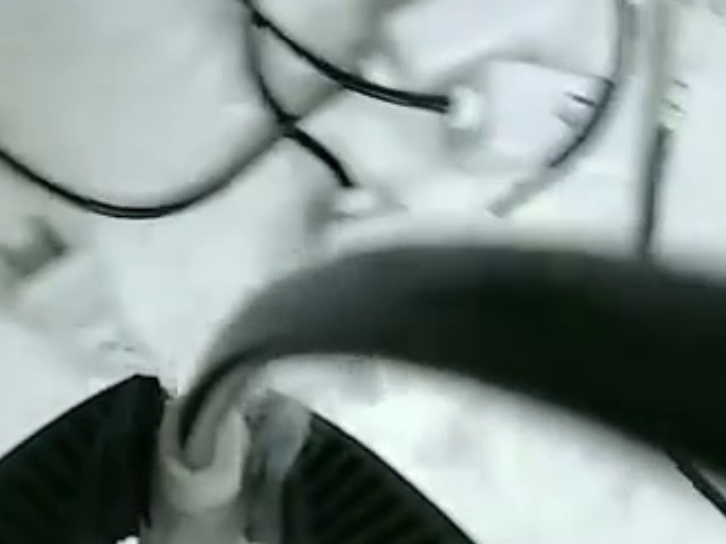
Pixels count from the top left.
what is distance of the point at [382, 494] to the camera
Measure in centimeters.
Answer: 11.6
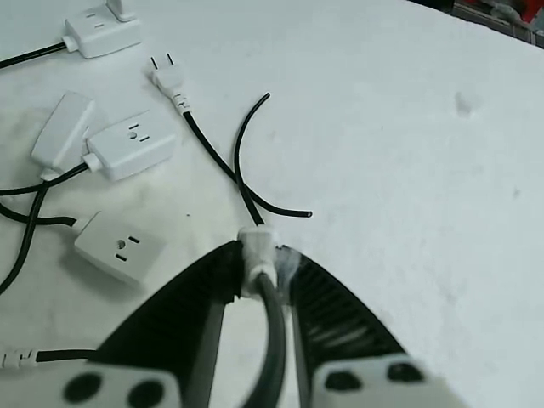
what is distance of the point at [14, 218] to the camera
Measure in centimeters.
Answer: 22.5
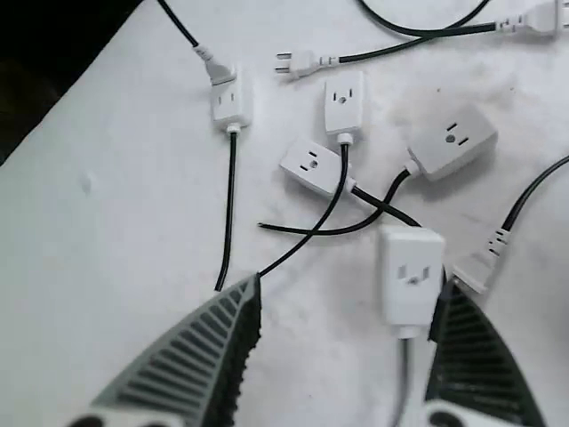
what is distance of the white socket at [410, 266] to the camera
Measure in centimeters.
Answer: 18.1
